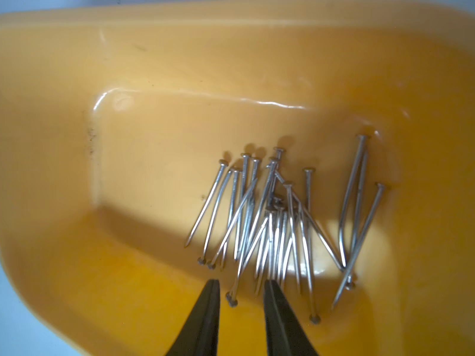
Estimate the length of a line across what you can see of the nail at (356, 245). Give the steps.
True size ≈ 7.5 cm
Edges: (331, 307), (382, 183)
Size in pixels = √((382 − 331)² + (307 − 183)²) = 134 px
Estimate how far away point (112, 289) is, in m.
0.147
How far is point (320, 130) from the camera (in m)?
0.106
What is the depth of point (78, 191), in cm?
16.4
